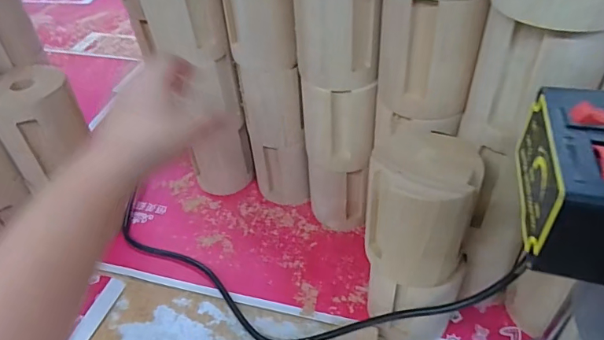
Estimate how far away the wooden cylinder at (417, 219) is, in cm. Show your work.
Opposite edges: (424, 132), (424, 287)
Actual span ≈ 12.2 cm
Apparent span = 287 - 132 = 155 px
Focal length ≈ 440 px
Distance from the camera = focal length * actual span / apparent span = 440 * 12.2 / 155 = 34.6 cm
